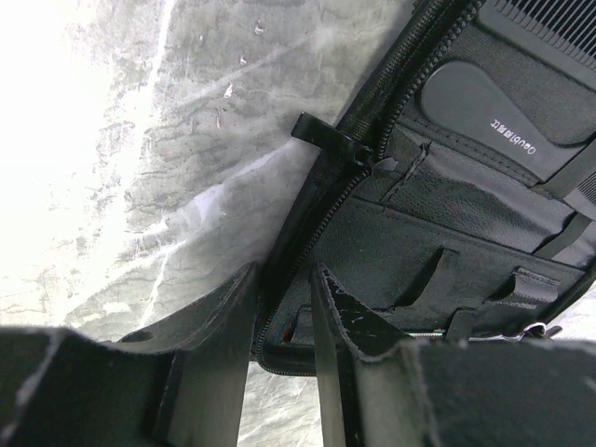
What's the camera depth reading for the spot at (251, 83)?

110 millimetres

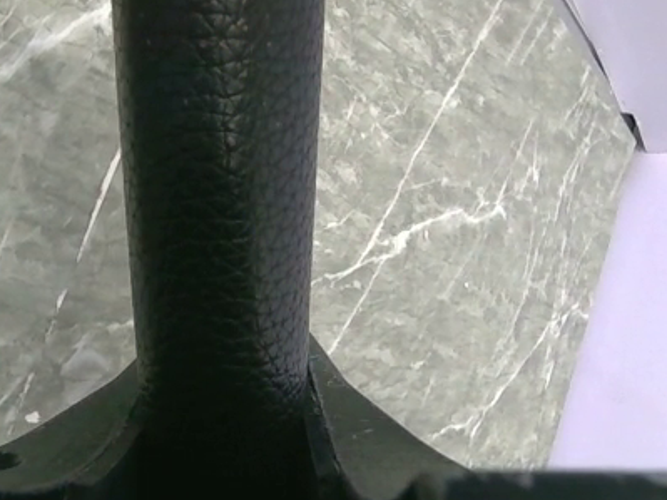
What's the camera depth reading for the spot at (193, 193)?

84 millimetres

